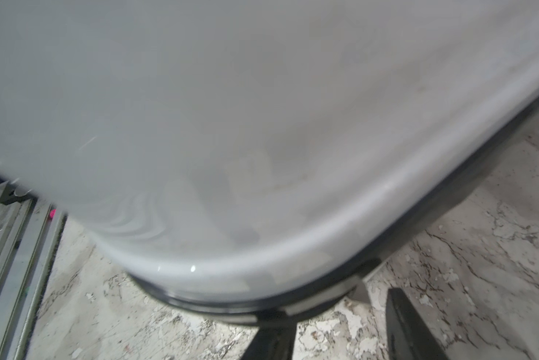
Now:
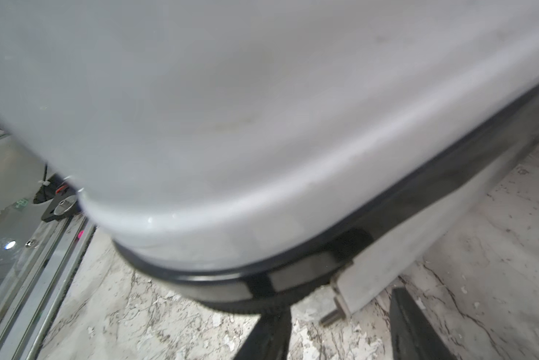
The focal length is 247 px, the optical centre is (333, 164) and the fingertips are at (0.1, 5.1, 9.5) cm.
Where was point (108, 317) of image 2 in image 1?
[106, 282]
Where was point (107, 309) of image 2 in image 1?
[103, 275]
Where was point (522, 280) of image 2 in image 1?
[474, 206]
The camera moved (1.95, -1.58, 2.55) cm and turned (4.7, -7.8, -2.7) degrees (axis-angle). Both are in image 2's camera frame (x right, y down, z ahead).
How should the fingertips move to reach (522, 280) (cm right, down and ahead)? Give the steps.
Same point in image 1: (474, 206)
Lens distortion: small, but non-square pixels can throw off triangulation
Estimated depth ≈ 16.1 cm
Right of the camera ≈ 12.4 cm
Down from the camera ≈ 7.1 cm
Offset = (right, down, depth) - fingertips = (12.4, 7.1, 16.1) - (0.1, 5.1, 9.5) = (12.3, 2.0, 6.6) cm
Would the fingertips close on that exact spot? no
